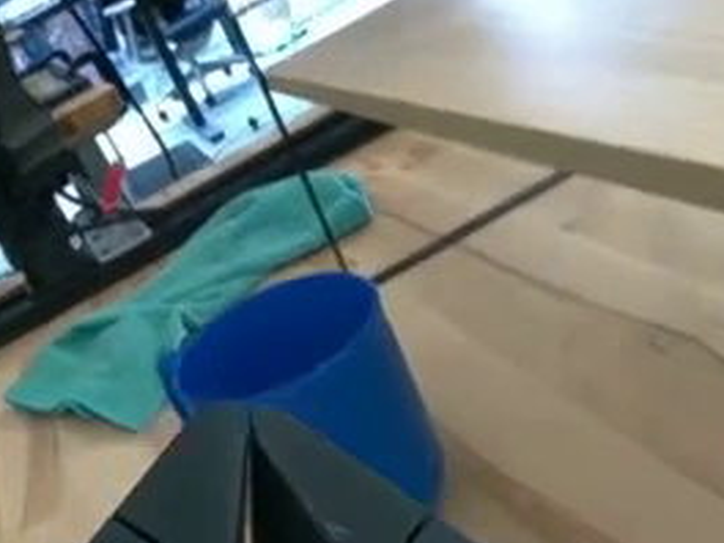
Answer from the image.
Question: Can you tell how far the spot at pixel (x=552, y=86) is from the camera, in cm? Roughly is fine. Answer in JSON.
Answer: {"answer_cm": 29}

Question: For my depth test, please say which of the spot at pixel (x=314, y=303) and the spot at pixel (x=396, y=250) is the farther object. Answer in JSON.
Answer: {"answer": "spot at pixel (x=396, y=250)"}

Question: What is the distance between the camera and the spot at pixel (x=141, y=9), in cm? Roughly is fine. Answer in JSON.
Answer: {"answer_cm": 397}

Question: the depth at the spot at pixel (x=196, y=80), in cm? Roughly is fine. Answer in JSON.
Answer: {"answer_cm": 413}

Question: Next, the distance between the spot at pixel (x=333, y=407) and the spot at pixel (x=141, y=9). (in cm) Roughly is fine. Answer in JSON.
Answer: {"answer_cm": 399}

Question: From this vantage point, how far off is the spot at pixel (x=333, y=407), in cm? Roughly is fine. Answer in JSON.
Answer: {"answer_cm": 32}

